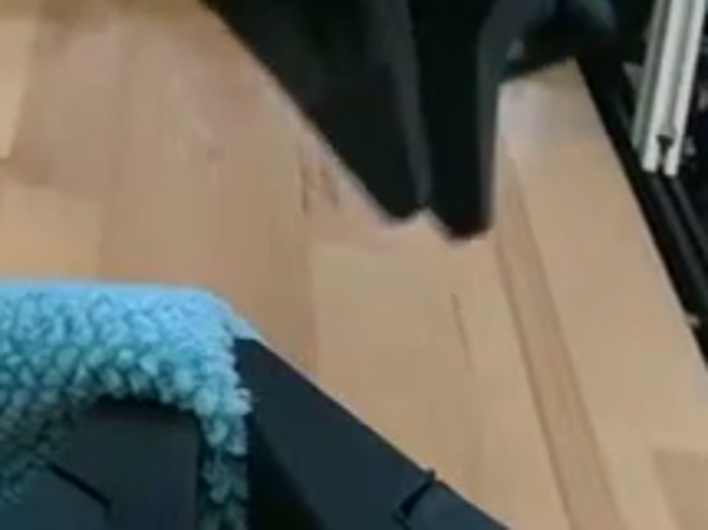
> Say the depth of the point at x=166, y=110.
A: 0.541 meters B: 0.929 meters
A
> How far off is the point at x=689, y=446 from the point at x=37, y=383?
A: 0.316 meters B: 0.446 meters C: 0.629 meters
B
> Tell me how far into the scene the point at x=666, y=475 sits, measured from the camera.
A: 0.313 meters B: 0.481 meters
B
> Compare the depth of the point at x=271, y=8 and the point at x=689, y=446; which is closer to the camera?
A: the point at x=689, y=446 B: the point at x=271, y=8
B
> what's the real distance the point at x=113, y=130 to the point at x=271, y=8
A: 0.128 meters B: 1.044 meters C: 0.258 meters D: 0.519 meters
C
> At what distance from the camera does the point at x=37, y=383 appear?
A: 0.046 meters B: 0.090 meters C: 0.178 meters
B
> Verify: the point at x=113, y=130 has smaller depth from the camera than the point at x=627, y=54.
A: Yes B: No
A
